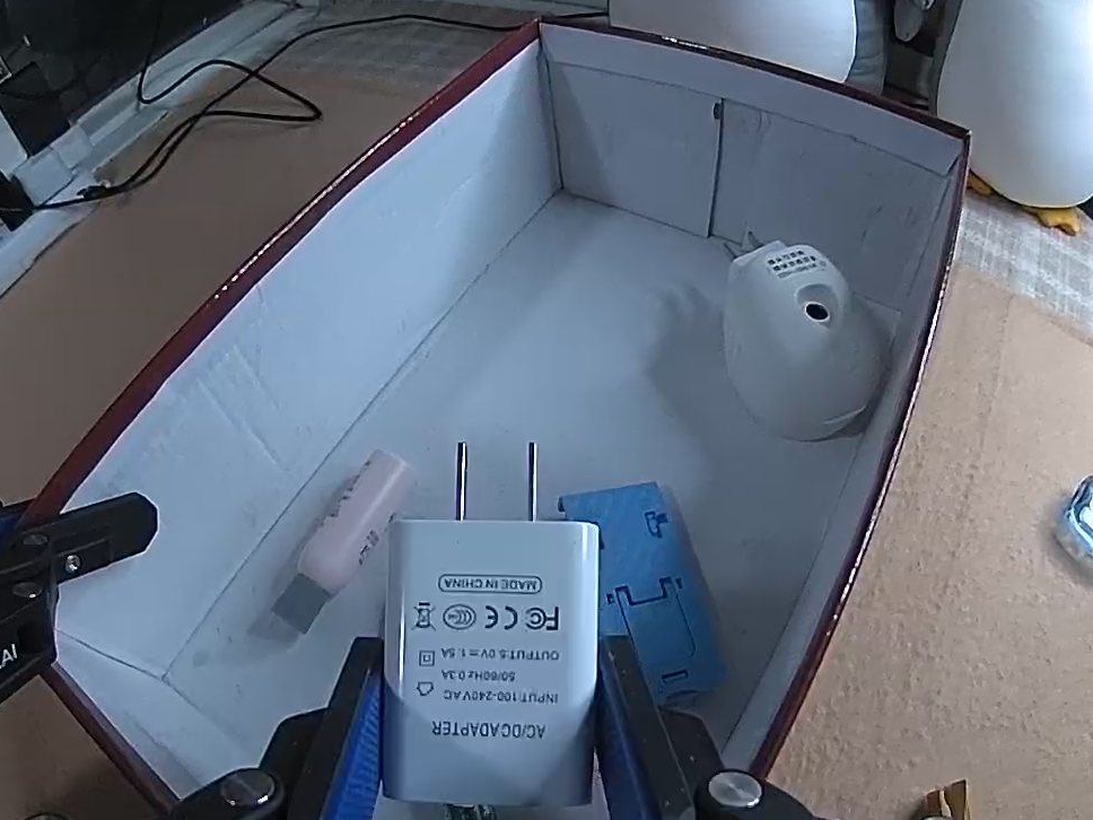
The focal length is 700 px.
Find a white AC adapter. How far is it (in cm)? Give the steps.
Pixel: (488, 602)
Endpoints: (386, 620), (597, 627)
Apparent size = √((597 - 386)² + (627 - 620)²) = 211 px
True size ≈ 3.3 cm
Depth = focal length × true size / apparent size = 700 × 3.3 / 211 = 10.9 cm
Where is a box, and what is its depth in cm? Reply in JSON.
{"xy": [514, 271], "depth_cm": 31.7}
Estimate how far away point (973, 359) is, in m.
0.26
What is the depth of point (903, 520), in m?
0.23
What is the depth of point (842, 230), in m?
0.26
